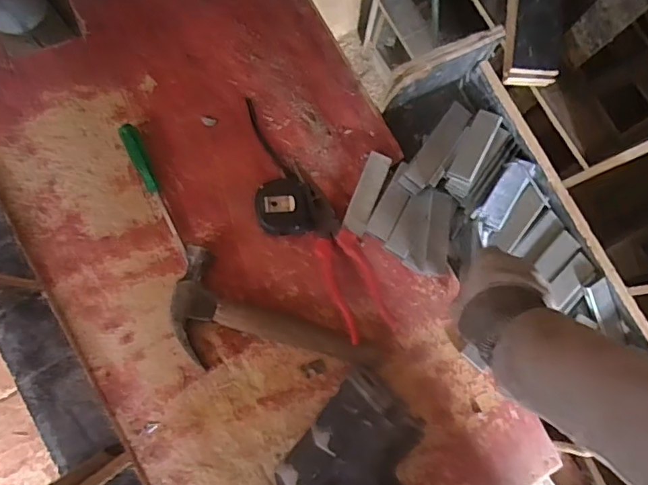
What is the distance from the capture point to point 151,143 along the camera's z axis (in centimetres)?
60.5

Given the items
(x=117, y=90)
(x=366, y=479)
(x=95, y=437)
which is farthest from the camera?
(x=117, y=90)

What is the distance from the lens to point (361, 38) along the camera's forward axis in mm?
1280

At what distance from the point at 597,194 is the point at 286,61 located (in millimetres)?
1091

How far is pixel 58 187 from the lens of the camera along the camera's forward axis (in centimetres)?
59.7

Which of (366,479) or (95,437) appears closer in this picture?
(366,479)

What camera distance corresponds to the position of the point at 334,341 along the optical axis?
0.59m

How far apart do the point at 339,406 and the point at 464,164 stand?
1.024 ft

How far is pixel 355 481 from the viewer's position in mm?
479

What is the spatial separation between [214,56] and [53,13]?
0.22 metres

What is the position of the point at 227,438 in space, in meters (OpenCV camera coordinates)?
(-0.107, 0.219, 0.572)

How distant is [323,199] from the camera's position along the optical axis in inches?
23.63

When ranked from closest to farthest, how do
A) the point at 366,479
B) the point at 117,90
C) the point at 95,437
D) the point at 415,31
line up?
1. the point at 366,479
2. the point at 95,437
3. the point at 117,90
4. the point at 415,31

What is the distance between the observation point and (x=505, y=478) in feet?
1.93

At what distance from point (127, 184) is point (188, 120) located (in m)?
0.10

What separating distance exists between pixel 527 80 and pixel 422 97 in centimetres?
17.0

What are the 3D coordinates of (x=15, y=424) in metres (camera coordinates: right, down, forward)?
(-0.337, 0.199, 0.556)

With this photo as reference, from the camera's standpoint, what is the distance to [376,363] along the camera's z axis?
0.60 meters

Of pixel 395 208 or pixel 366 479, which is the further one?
pixel 395 208

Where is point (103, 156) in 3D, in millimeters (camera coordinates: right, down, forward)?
(-260, -102, 605)

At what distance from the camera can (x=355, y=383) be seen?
20.68 inches

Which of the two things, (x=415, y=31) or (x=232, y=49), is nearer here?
(x=232, y=49)

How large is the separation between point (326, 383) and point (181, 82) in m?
0.40
